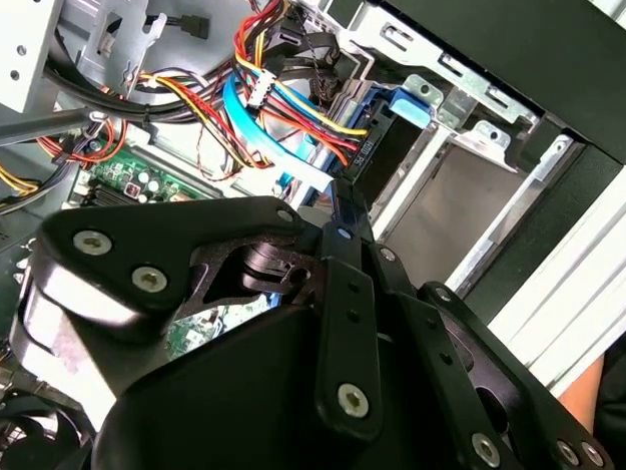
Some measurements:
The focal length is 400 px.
Input: distance from camera to the spot at pixel (111,177)? I need it in inches. Format: JSON
Output: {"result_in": 12.3}
Input: Say which is nearer to the lens: the spot at pixel (214,405) or the spot at pixel (290,118). Format: JSON
Output: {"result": "spot at pixel (214,405)"}
Input: distance the spot at pixel (111,177) and the spot at pixel (214,405)
I need it in inches. Format: JSON
Output: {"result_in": 11.7}
Input: Give me the depth of the spot at pixel (76,142). I need it in inches. Format: JSON
Output: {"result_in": 11.2}
